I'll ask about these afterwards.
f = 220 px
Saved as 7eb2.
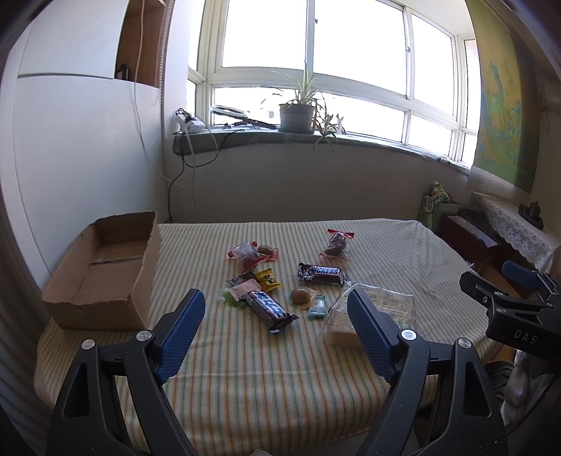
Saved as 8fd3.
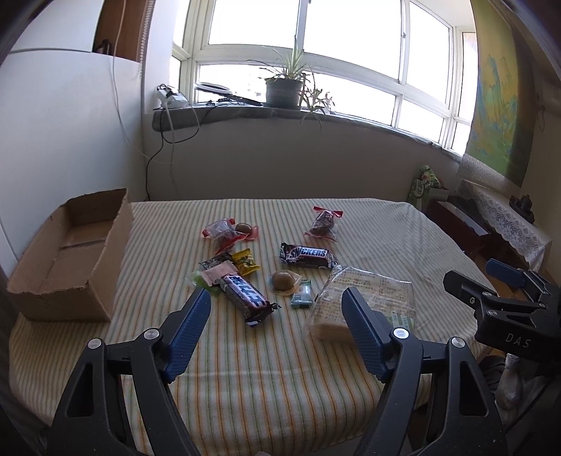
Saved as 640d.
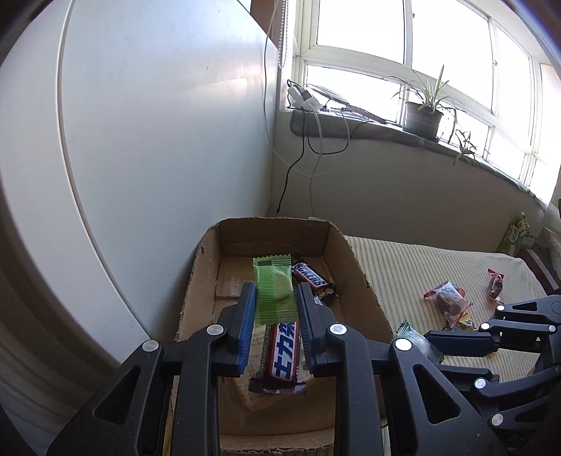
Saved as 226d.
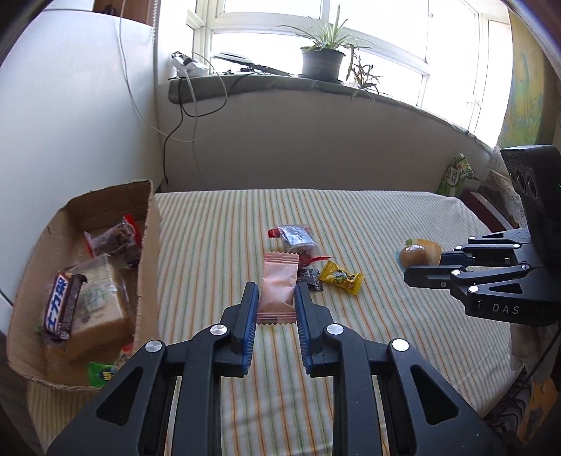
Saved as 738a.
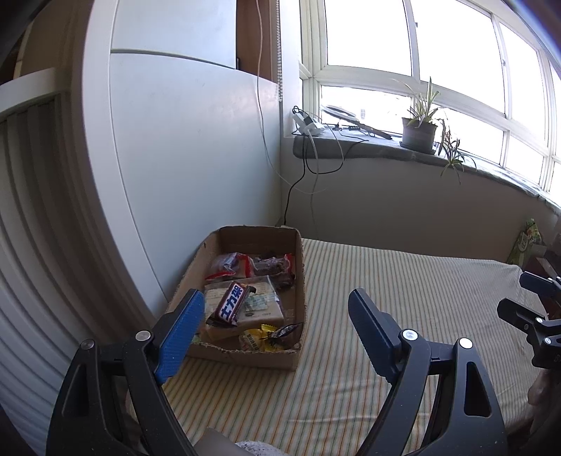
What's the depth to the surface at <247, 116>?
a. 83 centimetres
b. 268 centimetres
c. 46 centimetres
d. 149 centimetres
c
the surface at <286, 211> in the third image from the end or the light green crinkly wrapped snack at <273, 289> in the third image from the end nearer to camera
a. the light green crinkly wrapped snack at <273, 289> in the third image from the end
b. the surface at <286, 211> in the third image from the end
a
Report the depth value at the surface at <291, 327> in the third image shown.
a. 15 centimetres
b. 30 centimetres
a
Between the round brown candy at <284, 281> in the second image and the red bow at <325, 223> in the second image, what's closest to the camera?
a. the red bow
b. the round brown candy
b
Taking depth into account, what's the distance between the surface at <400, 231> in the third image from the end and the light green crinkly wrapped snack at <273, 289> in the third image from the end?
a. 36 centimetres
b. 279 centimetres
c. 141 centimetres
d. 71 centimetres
d
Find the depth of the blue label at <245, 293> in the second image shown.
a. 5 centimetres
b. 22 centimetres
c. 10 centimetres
b
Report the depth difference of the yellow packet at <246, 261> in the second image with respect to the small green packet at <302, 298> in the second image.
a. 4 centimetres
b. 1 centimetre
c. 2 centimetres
a
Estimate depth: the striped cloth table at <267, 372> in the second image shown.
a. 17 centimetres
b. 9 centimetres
a
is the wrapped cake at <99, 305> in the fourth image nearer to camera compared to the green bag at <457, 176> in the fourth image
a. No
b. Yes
b
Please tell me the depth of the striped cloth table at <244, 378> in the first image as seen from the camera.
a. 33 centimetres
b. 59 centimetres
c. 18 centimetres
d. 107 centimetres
c
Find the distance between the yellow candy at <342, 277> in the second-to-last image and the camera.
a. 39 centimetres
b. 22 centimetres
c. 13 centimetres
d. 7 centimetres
b
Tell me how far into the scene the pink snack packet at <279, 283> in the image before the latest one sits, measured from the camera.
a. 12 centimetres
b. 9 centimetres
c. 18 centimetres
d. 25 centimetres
a
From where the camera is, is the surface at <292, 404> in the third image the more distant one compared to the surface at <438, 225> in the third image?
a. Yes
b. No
b
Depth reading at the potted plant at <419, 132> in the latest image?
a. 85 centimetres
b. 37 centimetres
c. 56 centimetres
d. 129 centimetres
c
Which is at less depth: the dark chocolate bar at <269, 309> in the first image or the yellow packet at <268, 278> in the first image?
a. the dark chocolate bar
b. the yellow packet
a
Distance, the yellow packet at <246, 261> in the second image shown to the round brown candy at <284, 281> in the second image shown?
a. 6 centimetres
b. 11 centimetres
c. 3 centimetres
a
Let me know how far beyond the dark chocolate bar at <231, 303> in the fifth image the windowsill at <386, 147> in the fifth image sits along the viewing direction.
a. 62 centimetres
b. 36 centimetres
b
